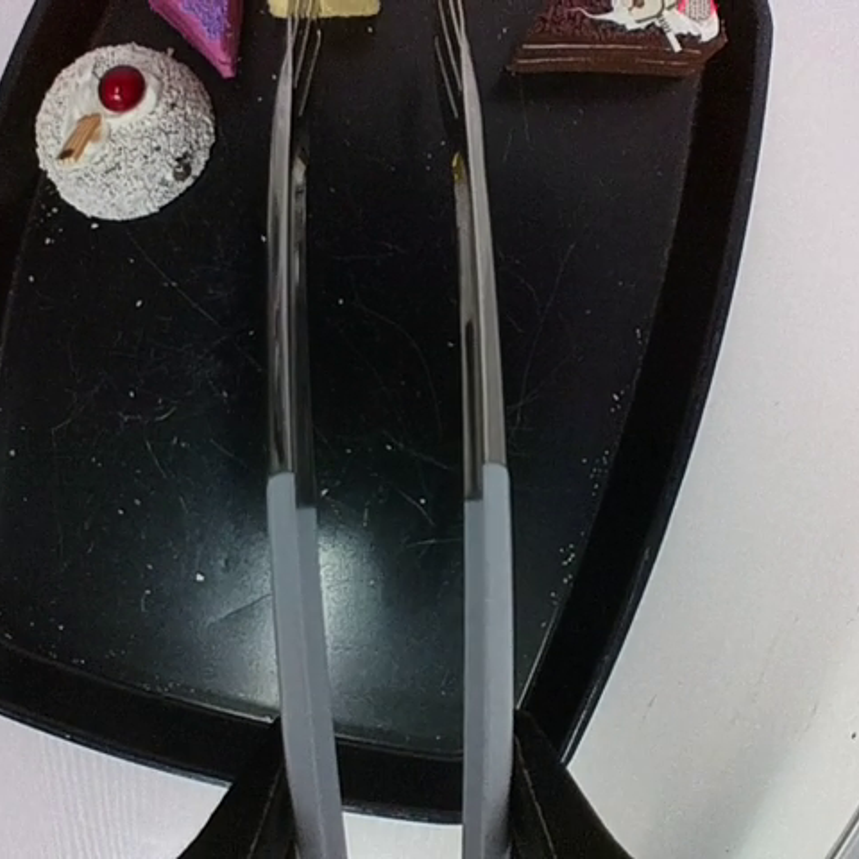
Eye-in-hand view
Prompt: Between the red cherry and the black tray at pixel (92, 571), which lies closer to the gripper fingers?
Response: the black tray

